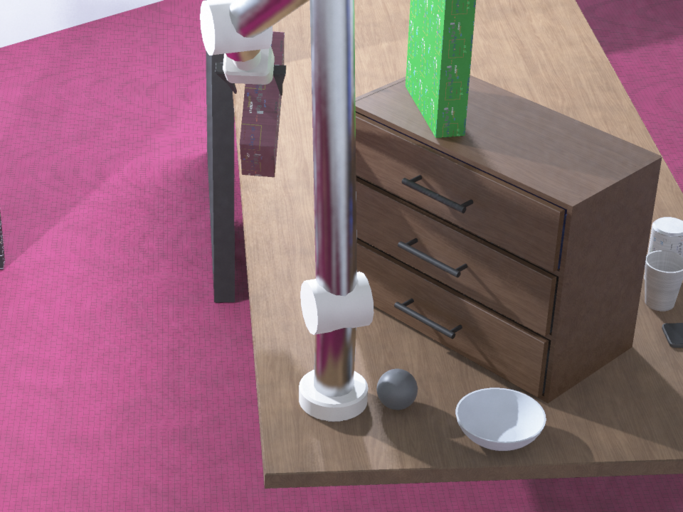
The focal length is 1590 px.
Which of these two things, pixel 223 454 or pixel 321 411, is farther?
pixel 223 454

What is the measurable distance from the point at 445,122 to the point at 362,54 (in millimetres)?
1211

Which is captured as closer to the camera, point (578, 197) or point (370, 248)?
point (578, 197)

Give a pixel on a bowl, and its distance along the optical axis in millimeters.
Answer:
(500,418), 2578 millimeters

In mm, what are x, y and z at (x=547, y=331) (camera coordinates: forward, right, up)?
(2556, 330, -121)

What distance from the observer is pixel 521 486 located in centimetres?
342.6

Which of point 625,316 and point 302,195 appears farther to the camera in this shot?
point 302,195

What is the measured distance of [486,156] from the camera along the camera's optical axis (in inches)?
100.77

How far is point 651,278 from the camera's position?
2.84 m

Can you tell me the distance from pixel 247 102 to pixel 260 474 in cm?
102.0

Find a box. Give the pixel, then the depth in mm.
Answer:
[262,121], 2715 mm

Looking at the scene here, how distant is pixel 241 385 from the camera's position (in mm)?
3702

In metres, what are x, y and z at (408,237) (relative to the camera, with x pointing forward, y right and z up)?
(2.705, 0.113, 0.031)

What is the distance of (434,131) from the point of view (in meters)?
2.61

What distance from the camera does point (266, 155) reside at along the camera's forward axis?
108.16 inches

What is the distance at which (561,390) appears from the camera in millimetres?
2643

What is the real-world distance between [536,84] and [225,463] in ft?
3.66

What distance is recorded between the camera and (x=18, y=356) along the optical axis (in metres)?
3.77
